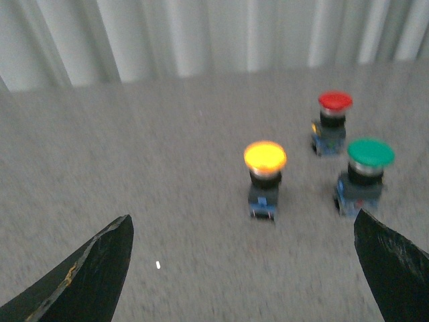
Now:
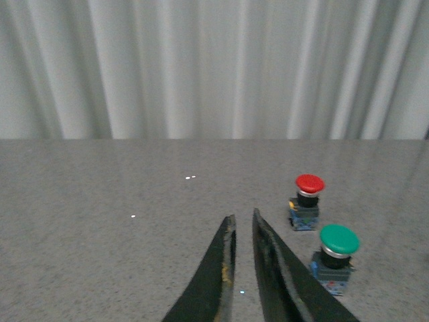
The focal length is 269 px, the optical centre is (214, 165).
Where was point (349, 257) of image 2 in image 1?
[381, 173]
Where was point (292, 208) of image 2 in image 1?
[315, 132]
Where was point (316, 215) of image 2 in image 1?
[342, 136]
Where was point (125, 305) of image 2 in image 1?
[143, 233]
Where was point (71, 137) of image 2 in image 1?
[79, 84]
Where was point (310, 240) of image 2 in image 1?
[335, 164]
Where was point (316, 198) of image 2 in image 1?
[342, 118]
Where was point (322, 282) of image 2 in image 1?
[348, 201]
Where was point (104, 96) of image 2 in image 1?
[106, 34]
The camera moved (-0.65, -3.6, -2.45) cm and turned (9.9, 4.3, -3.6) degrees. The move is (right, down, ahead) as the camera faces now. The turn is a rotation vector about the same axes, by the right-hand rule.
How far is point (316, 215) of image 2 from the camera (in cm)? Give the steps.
Match in image 1: (342, 136)
Lens distortion: small
Without the rotation = (342, 136) rotated by (-9.9, -4.3, 3.6) degrees = (318, 190)
Shift in y = 190 - 215 = -25 px
Pixels from centre = 190 - 165 = 25 px
Depth = (focal length * move down - pixels from centre * move ahead) / shift = (269 * (-3.6) - 25 * (-2.45)) / (-25) = (-968.4 - (-61.25)) / (-25) = -907.15 / (-25) = 36.3 cm
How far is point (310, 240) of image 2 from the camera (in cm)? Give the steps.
Match in image 1: (335, 164)
Lens distortion: small
Without the rotation = (335, 164) rotated by (-9.9, -4.3, 3.6) degrees = (312, 217)
Shift in y = 217 - 240 = -23 px
Pixels from centre = 217 - 165 = 52 px
Depth = (focal length * move down - pixels from centre * move ahead) / shift = (269 * (-3.6) - 52 * (-2.45)) / (-23) = (-968.4 - (-127.4)) / (-23) = -841 / (-23) = 36.6 cm
